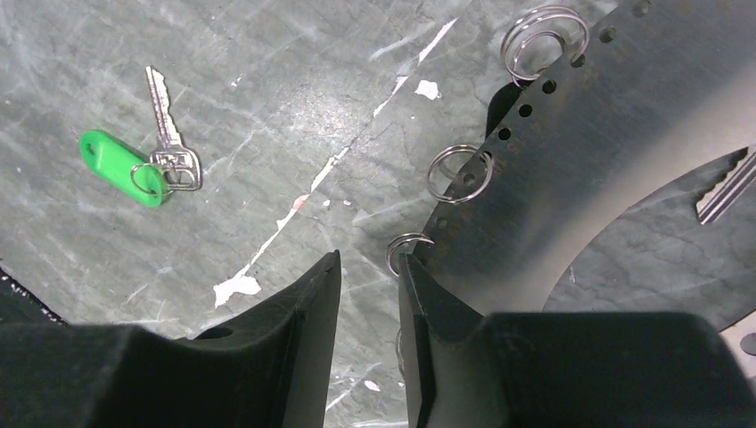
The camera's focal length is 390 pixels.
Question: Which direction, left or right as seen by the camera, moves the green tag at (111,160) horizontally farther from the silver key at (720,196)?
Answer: Left

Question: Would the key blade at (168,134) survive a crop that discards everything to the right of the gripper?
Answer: Yes

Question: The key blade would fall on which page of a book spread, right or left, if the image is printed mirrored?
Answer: Right

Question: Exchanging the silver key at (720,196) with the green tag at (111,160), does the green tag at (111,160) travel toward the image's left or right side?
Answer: Right

